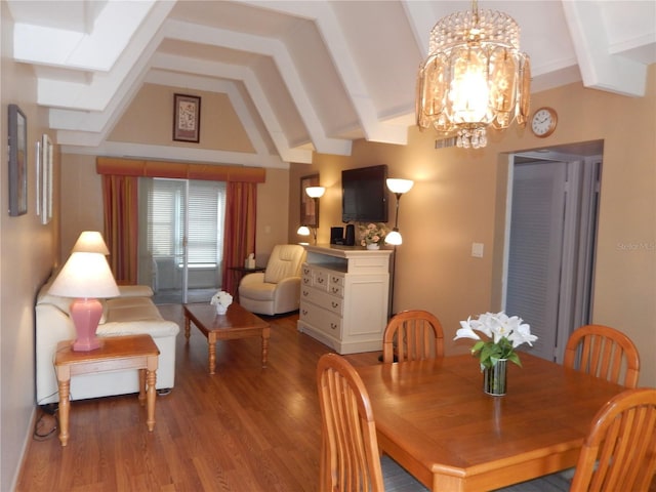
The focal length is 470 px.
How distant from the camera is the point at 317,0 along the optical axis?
13.3ft

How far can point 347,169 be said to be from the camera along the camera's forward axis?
593 cm

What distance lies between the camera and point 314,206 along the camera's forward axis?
22.8 feet

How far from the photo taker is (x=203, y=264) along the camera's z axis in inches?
297

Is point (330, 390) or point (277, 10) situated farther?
point (277, 10)

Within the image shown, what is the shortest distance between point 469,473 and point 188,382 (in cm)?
300

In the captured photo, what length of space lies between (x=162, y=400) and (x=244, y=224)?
446cm

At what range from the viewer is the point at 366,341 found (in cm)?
490

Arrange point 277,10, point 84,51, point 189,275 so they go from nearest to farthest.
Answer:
point 84,51
point 277,10
point 189,275

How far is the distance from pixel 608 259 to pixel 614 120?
32.9 inches

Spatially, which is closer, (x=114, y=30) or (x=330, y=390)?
(x=330, y=390)

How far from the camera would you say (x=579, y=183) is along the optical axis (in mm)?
4176

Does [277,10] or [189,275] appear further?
[189,275]

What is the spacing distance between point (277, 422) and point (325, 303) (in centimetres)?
202

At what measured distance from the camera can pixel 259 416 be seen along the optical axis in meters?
3.28

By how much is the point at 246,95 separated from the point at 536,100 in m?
5.00

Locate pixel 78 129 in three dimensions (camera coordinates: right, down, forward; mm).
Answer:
(-2408, -1122, 4578)

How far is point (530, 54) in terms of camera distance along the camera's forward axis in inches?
117

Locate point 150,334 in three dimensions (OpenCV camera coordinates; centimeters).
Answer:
(-131, 65, 349)

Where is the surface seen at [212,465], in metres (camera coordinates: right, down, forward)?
(-0.64, 1.22, 2.62)

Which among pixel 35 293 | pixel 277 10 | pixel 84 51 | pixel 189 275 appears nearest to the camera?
pixel 84 51

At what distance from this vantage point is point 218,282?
25.2 feet

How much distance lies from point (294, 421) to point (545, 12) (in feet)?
9.73
